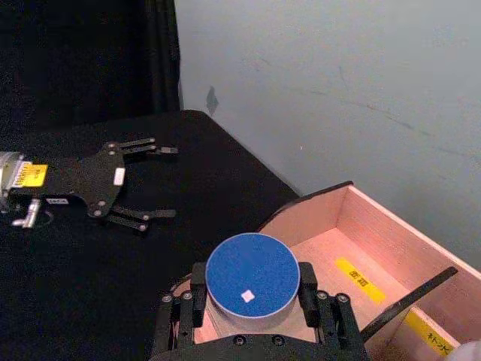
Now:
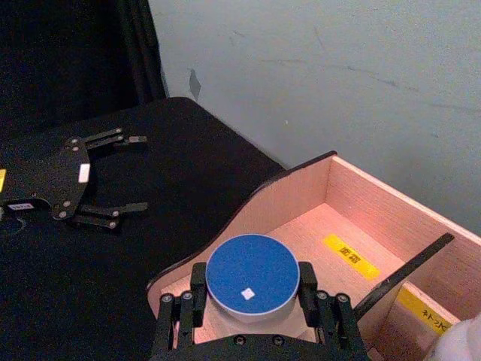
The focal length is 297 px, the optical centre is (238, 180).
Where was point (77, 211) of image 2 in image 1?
[110, 211]
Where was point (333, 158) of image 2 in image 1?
[349, 187]
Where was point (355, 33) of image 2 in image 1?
[377, 77]
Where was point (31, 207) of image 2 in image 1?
[67, 202]
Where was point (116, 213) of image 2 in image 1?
[146, 217]
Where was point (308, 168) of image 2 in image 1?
[327, 194]
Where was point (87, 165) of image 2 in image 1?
[122, 170]
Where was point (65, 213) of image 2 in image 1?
[99, 212]
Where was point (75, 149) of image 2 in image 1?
[111, 153]
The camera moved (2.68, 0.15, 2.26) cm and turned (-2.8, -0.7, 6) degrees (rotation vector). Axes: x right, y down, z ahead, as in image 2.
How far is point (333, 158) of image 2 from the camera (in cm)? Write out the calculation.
Match in image 1: (349, 187)
Lens distortion: small
With the camera's turn undone = (349, 187) rotated by (2.8, 0.7, -6) degrees = (353, 161)
Disparity in x = 353 − 333 = 20 px
Pixels from centre = 353 − 238 = 115 px
Depth = (focal length × move right − pixels from centre × move ahead) / disparity = (297 × 2.68 − 115 × 2.26) / 20 = (795.96 − 259.9) / 20 = 536.06 / 20 = 26.8 cm
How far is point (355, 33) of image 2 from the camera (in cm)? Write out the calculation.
Match in image 1: (377, 77)
Lens distortion: small
With the camera's turn undone = (377, 77) rotated by (2.8, 0.7, -6) degrees = (372, 45)
Disparity in x = 372 − 355 = 17 px
Pixels from centre = 372 − 238 = 134 px
Depth = (focal length × move right − pixels from centre × move ahead) / disparity = (297 × 2.68 − 134 × 2.26) / 17 = (795.96 − 302.84) / 17 = 493.12 / 17 = 29.0 cm
